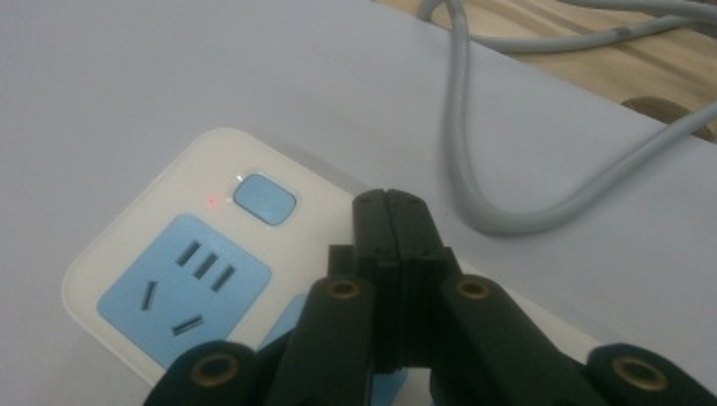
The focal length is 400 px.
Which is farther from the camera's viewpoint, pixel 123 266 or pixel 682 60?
pixel 682 60

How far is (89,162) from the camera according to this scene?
0.155 m

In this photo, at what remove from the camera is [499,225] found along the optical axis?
144 millimetres

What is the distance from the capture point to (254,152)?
0.125 meters

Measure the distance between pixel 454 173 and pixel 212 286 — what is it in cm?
9.6

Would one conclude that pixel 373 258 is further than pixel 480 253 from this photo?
No

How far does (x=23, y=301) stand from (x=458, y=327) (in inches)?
5.72

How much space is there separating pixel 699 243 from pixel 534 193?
2.40 inches

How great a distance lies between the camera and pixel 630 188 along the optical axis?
0.521ft

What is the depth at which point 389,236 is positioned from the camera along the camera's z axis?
0.279 ft

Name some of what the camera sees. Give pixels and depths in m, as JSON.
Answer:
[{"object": "small red light", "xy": [212, 201], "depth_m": 0.117}, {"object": "power strip", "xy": [143, 254], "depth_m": 0.110}, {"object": "blue switch", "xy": [265, 199], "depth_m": 0.118}]

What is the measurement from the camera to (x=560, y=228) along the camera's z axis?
15.0 cm

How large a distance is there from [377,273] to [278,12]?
0.164 metres

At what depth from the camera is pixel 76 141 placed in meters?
0.159

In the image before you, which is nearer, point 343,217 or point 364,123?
point 343,217

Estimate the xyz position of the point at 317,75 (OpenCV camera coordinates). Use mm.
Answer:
(-18, -57, 178)

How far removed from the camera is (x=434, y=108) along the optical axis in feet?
0.564

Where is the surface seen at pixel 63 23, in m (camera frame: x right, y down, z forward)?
(-0.141, -0.086, 0.187)
